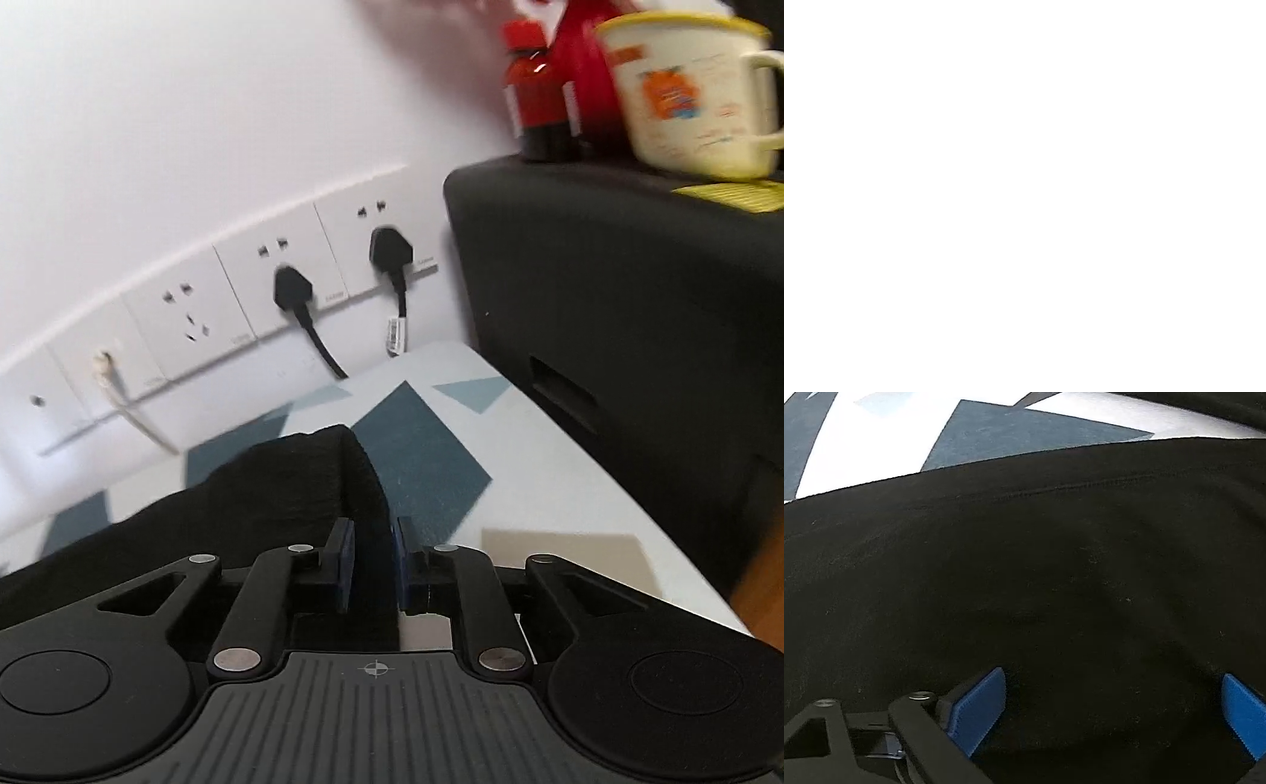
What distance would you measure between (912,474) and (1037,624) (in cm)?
10.3

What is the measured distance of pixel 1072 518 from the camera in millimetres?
187

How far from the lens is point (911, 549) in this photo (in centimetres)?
19.0

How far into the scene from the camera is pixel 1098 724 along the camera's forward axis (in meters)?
0.150

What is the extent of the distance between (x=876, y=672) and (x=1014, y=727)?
6.0cm

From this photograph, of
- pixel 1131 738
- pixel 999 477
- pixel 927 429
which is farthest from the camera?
pixel 927 429

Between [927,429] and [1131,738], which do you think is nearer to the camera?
[1131,738]

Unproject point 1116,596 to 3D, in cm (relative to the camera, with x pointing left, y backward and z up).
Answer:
(-3.5, -17.0, -0.3)

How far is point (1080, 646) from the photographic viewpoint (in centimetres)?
16.5

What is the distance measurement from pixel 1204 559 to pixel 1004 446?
11.8 cm

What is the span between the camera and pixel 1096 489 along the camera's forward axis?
19.5 cm

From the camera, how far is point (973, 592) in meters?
0.179

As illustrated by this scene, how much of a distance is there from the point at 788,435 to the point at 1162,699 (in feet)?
0.963

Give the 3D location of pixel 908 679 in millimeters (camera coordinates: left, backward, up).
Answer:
(46, -166, -35)

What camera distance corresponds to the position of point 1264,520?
17.2cm

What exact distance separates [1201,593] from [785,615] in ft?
0.612

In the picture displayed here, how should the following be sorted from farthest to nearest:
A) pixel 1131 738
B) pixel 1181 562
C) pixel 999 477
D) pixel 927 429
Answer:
pixel 927 429, pixel 999 477, pixel 1181 562, pixel 1131 738

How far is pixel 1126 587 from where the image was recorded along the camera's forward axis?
171 mm

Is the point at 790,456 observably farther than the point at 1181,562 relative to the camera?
Yes

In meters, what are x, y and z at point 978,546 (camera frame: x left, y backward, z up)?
(0.020, -0.186, 0.017)

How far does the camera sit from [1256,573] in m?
0.166

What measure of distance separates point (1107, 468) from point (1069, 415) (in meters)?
0.053

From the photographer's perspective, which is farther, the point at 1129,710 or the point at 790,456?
the point at 790,456
